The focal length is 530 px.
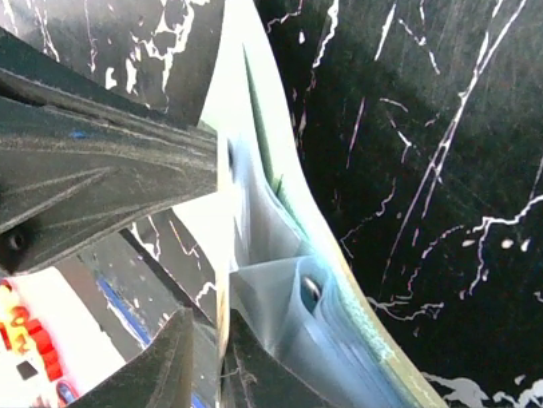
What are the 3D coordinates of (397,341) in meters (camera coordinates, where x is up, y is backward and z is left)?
(-0.039, -0.151, -0.036)

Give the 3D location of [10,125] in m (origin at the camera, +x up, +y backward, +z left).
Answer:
(0.020, -0.127, 0.065)

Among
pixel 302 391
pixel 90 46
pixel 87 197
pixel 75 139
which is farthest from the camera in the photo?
pixel 90 46

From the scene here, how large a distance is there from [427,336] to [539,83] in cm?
7.0

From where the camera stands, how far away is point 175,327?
4.84 inches

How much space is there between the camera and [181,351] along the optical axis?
110 mm

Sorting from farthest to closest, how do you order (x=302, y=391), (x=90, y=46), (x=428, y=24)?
(x=90, y=46) → (x=428, y=24) → (x=302, y=391)

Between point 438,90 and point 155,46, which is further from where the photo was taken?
point 155,46

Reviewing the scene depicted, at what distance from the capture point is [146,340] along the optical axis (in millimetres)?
313

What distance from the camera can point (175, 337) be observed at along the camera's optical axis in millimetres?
114

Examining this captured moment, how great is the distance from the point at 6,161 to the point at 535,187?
130 millimetres

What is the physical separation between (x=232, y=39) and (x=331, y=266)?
0.07 metres

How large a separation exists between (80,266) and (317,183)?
253 mm

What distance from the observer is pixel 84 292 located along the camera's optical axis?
0.37 metres

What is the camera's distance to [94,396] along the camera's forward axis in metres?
0.08

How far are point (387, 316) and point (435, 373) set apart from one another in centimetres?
2.0

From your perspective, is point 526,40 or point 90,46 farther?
point 90,46

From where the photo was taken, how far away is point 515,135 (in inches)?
4.26

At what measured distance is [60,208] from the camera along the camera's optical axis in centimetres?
16.4

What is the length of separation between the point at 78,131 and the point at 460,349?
11.5cm

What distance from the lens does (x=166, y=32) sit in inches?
7.09

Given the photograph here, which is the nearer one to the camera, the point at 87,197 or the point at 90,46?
the point at 87,197

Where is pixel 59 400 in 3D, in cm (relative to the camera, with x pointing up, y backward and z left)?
(-22.8, -56.9, 24.6)
